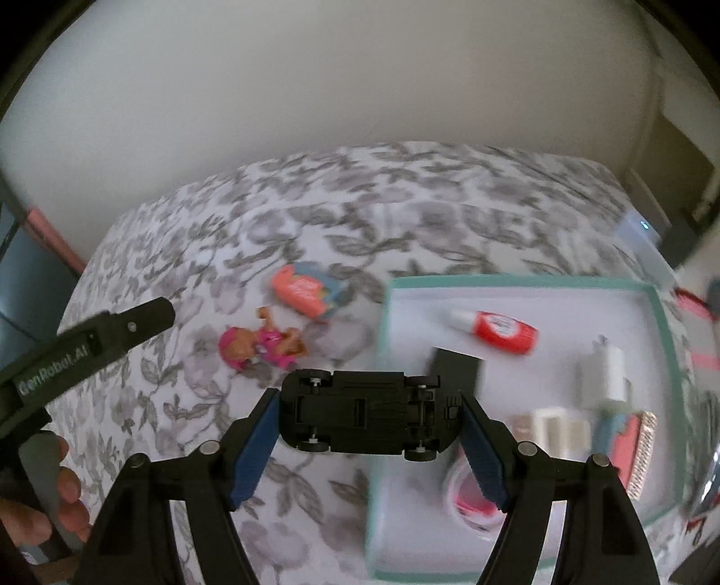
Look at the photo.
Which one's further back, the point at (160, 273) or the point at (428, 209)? the point at (160, 273)
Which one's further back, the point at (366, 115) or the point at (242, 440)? the point at (366, 115)
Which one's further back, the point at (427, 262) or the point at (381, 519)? the point at (427, 262)
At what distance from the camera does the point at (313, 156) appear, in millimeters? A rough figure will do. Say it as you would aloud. four hundred thirty millimetres
